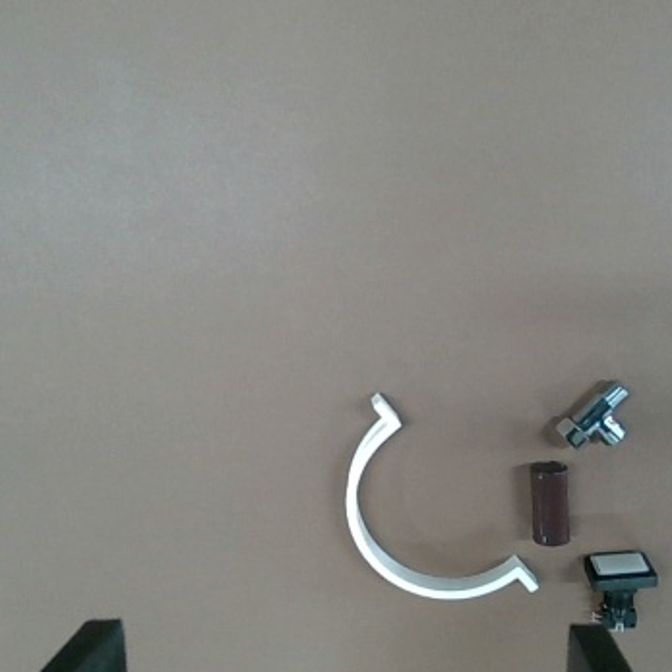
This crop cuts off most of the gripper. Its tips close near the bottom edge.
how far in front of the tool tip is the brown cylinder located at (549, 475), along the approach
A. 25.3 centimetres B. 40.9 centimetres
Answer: B
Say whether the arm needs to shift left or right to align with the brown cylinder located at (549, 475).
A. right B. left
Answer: A
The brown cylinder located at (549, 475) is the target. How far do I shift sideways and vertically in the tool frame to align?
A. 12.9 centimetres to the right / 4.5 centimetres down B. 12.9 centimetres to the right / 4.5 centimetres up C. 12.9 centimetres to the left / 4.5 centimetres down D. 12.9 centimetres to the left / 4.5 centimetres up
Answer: A
